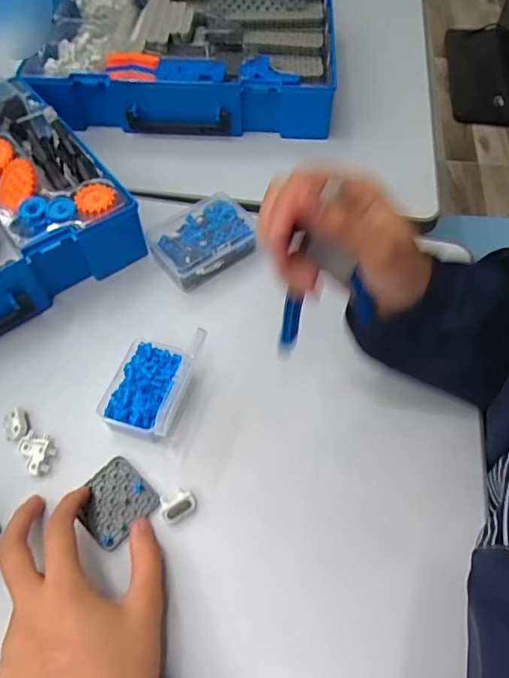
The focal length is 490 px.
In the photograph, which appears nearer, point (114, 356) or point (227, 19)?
point (114, 356)

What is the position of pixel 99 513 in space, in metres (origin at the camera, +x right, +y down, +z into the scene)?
(-0.111, 0.124, 0.362)

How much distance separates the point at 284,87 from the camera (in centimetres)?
53.3

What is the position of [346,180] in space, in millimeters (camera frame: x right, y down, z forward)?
(52, -90, 273)

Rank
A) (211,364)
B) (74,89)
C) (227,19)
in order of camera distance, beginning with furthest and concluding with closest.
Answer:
(227,19) → (74,89) → (211,364)

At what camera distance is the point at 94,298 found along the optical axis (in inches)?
18.47

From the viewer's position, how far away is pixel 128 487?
1.218ft

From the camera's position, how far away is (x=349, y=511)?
0.36 m

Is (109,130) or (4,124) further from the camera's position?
(109,130)

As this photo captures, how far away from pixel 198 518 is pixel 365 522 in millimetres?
120

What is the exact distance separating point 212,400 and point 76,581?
0.522 feet

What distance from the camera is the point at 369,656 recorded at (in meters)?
0.32

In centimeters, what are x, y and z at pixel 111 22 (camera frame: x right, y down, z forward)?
(-19.7, -43.6, 66.7)

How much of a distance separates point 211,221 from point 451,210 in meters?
1.23

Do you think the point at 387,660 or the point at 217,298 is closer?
the point at 387,660

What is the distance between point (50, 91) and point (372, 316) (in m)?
0.48

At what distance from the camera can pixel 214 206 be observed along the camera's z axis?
490 mm

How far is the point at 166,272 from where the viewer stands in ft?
1.56

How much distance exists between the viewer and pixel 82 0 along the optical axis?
656mm

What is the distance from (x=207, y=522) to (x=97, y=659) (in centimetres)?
10.6

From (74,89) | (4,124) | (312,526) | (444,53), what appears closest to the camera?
(312,526)

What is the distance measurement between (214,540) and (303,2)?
66.4cm

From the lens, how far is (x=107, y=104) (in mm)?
571
